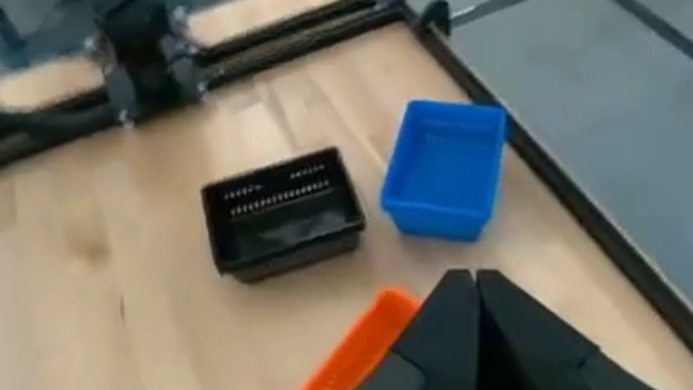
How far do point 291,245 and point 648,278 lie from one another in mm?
361

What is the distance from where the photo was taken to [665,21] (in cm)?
210.0

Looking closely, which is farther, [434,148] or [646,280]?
[434,148]

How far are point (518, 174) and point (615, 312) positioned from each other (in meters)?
0.20

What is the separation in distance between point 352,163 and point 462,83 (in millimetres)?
190

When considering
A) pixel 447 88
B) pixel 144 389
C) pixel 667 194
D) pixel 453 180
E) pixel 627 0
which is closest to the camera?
pixel 144 389

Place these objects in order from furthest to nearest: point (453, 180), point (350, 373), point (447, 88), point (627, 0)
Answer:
point (627, 0) > point (447, 88) > point (453, 180) > point (350, 373)

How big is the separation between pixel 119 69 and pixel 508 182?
0.52 m

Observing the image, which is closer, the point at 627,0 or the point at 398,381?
the point at 398,381

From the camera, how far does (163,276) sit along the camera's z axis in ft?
2.28

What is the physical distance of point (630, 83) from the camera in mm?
1922

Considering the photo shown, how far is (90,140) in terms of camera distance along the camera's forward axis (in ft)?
2.77

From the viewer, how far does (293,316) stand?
639 mm

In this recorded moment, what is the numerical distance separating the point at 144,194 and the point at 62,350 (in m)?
0.20

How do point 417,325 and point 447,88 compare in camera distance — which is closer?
point 417,325

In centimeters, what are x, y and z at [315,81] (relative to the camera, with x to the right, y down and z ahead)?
(-4.0, -15.7, 86.2)

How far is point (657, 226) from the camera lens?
1555 mm

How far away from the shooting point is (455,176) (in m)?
0.71

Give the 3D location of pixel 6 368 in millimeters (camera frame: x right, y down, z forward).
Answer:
(-341, 175, 653)

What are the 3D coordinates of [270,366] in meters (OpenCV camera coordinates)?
(-0.073, 0.166, 0.609)

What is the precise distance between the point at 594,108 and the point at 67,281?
5.360ft

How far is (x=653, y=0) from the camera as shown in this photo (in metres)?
2.19

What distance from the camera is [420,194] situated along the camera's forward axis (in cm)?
70.8
